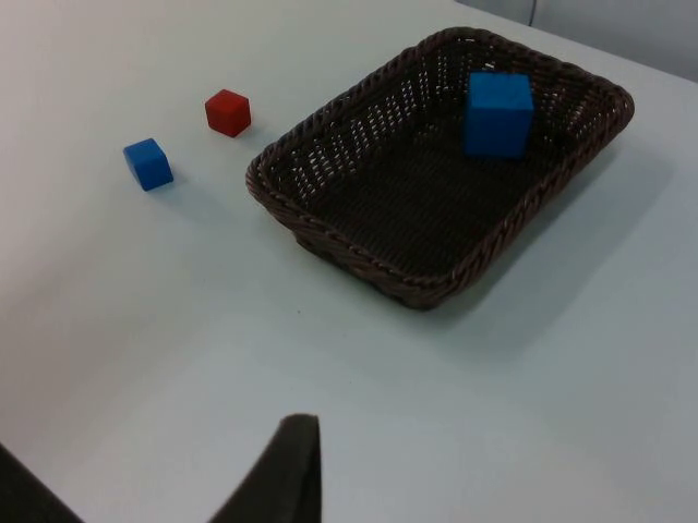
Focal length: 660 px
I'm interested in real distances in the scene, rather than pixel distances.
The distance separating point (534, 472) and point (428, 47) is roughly 38.1 cm.
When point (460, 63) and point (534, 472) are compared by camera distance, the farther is point (460, 63).
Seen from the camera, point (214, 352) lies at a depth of 46.9 cm.
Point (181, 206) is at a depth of 56.9 cm.
